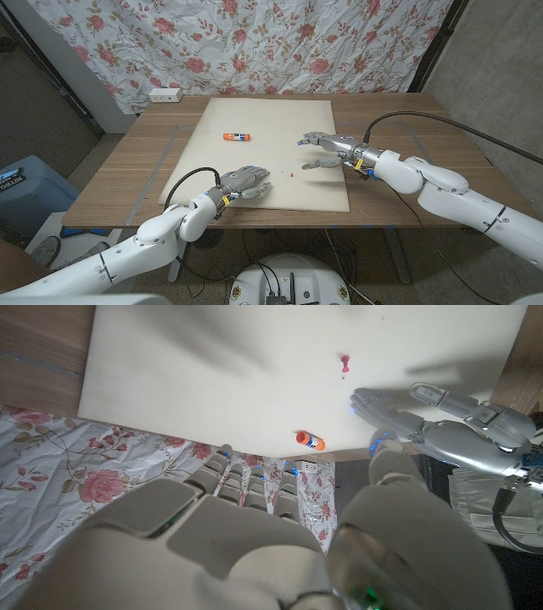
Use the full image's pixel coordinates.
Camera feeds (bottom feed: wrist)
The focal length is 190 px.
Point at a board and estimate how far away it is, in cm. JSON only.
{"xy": [254, 364], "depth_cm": 21.3}
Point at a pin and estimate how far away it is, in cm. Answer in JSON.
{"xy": [345, 364], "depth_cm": 20.5}
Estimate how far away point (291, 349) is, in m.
0.190
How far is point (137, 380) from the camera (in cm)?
25.1
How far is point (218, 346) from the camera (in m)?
0.188
